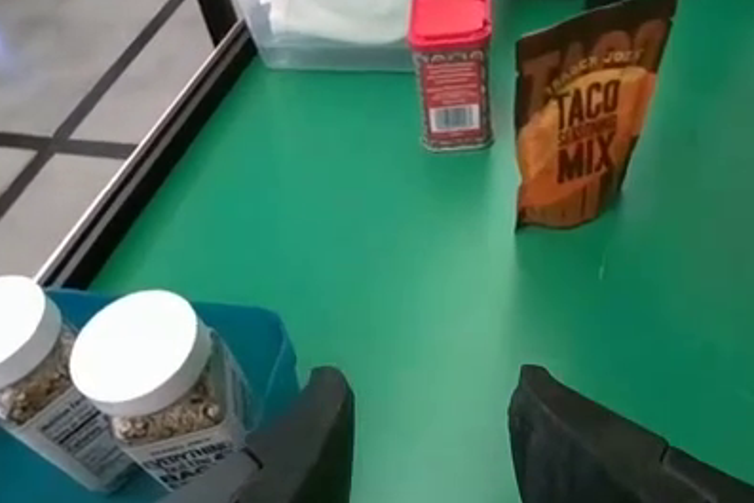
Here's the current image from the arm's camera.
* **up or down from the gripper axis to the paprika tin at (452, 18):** up
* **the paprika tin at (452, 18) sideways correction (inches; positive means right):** 1.4
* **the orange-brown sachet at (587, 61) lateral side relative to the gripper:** right
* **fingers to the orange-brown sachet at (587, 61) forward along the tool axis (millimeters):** 201
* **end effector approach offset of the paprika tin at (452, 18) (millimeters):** 302
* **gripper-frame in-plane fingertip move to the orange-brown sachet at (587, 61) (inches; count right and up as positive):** 3.4, 2.3
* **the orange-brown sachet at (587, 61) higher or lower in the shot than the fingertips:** higher
